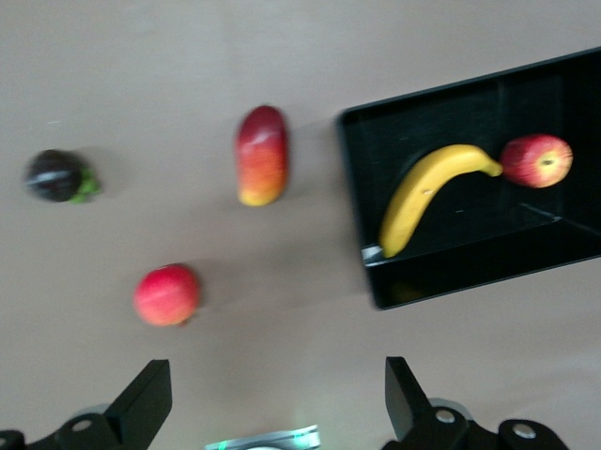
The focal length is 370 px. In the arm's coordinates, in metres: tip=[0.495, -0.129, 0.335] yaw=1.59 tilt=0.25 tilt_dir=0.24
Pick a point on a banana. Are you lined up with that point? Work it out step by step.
Banana: at (449, 161)
Where the gripper would land: (280, 192)
Offset right in the image ≈ 0.213 m
Offset up in the image ≈ 0.041 m
Image right, in the arm's axes = (cos(yaw), sin(yaw)) = (cos(1.59), sin(1.59)) = (-0.019, 1.000)
Image up, in the arm's axes = (-sin(yaw), cos(yaw)) = (-1.000, -0.019)
Move = offset right × image right + offset up × image up = 0.213 × (-0.019, 1.000) + 0.041 × (-1.000, -0.019) = (-0.045, 0.212) m
Target = tip + move = (0.495, -0.129) + (-0.045, 0.212) = (0.450, 0.083) m
Length of the move = √((-0.045)² + 0.212²) = 0.217 m
Lined up (within 0.02 m)? 0.217 ≥ 0.02, so no
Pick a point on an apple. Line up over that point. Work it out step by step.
Apple: at (535, 159)
Where the gripper would land: (280, 192)
Offset right in the image ≈ 0.307 m
Offset up in the image ≈ 0.045 m
Image right, in the arm's axes = (cos(yaw), sin(yaw)) = (cos(1.59), sin(1.59)) = (-0.019, 1.000)
Image up, in the arm's axes = (-sin(yaw), cos(yaw)) = (-1.000, -0.019)
Move = offset right × image right + offset up × image up = 0.307 × (-0.019, 1.000) + 0.045 × (-1.000, -0.019) = (-0.051, 0.306) m
Target = tip + move = (0.495, -0.129) + (-0.051, 0.306) = (0.444, 0.177) m
Length of the move = √((-0.051)² + 0.306²) = 0.310 m
Lined up before moving (within 0.02 m)? 0.310 ≥ 0.02, so no
